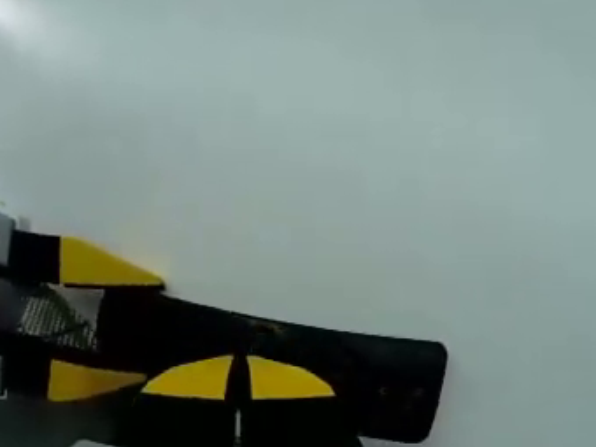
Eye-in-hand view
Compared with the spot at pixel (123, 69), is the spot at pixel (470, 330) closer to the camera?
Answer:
yes
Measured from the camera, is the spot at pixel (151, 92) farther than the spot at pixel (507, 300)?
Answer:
yes
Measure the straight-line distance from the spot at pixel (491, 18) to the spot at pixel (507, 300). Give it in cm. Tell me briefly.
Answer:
About 12.2 centimeters.
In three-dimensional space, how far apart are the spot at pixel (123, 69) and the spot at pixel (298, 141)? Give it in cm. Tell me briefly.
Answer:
About 13.8 centimeters apart.
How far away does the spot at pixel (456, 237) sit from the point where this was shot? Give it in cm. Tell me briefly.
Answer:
Depth: 13.1 centimeters.
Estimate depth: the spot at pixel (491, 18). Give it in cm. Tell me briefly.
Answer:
I'd say 13.5 centimeters.
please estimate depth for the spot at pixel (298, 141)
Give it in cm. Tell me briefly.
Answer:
Roughly 15.8 centimeters from the viewpoint.
